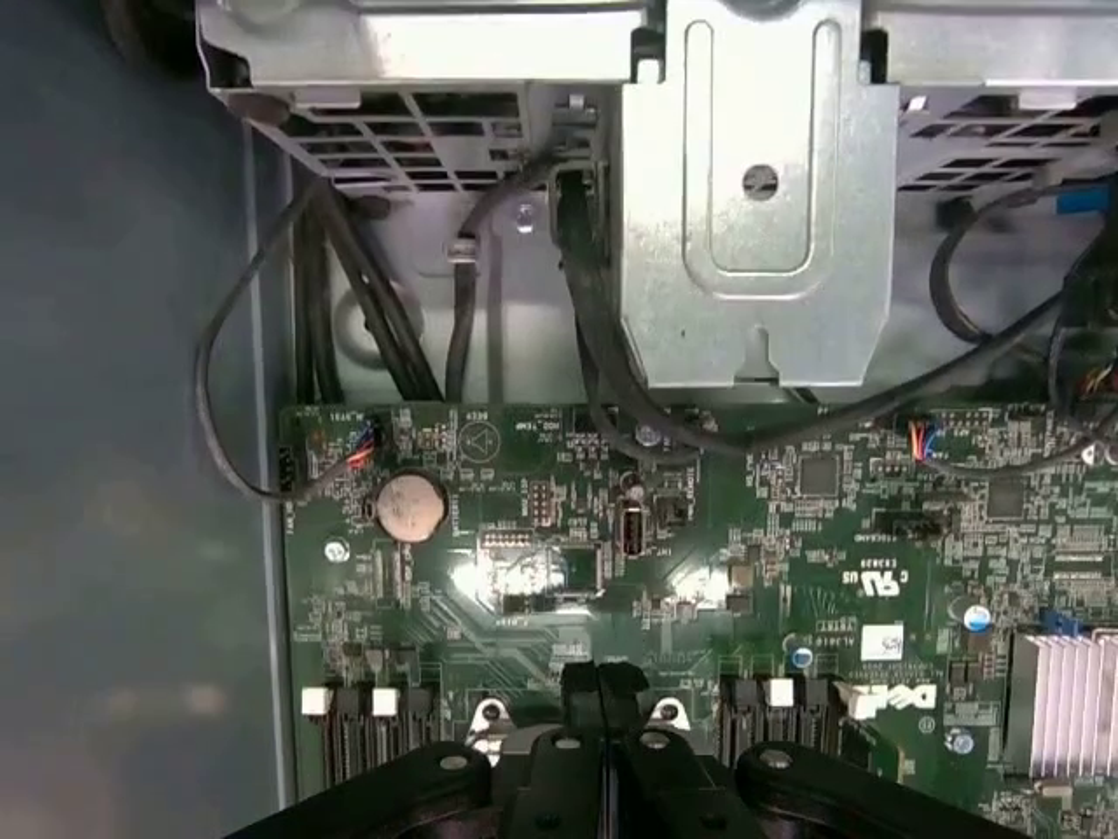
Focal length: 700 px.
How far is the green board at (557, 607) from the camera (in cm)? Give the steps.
Real size ≈ 22.6 cm
Edge pixels: (288, 593), (1014, 632)
Size in pixels = √((1014 − 288)² + (632 − 593)²) = 727 px
Depth = focal length × real size / size in pixels = 700 × 22.6 / 727 = 21.8 cm
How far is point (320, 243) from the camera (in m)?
0.215
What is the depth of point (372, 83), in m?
0.121
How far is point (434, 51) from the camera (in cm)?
12.0
